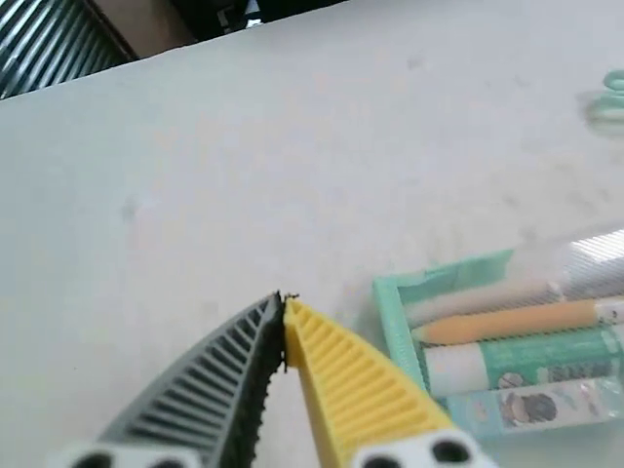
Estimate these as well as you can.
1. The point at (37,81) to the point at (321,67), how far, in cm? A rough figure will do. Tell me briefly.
Best guess: 70 cm.
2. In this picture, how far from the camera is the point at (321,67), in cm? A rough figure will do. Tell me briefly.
The point at (321,67) sits about 36 cm away.
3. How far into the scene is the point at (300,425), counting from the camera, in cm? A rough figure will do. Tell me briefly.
Approximately 19 cm.
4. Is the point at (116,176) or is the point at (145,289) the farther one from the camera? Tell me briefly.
The point at (116,176).
